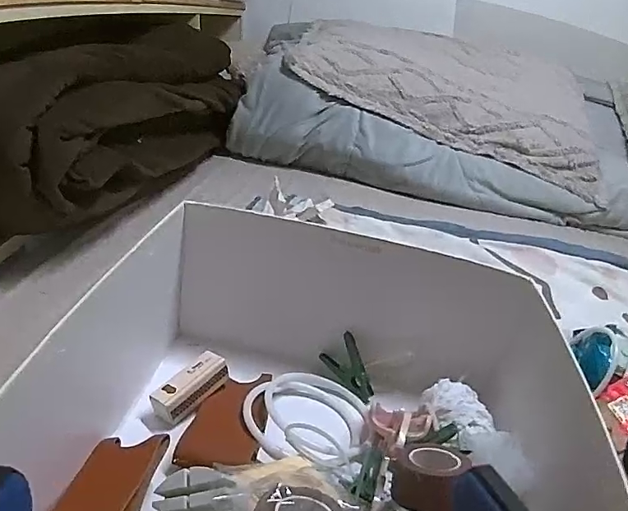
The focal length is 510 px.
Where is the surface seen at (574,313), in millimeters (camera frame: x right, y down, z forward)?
(319, 58, 555)

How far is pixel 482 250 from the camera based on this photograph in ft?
2.084

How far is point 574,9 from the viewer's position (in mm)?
1120

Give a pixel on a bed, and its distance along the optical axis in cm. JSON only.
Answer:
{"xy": [449, 192], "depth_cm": 89.9}

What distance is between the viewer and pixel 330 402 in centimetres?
35.2

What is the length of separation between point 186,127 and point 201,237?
1.489 feet

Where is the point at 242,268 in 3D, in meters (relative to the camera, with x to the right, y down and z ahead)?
(-0.052, 0.009, 0.368)

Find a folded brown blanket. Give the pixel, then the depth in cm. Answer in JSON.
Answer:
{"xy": [95, 126], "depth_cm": 49.3}

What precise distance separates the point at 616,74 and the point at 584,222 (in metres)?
0.596

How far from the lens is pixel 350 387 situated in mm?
367

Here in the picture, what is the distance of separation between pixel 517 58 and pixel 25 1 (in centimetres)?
106.2

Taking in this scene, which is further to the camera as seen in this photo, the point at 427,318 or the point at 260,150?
the point at 260,150

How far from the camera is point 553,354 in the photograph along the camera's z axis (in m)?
0.282

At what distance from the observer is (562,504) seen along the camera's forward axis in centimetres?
21.8

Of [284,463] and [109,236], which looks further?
[109,236]

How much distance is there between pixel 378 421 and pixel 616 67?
132.8 centimetres

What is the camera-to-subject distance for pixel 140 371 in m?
0.319

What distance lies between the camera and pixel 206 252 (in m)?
0.365

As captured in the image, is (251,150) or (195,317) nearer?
(195,317)
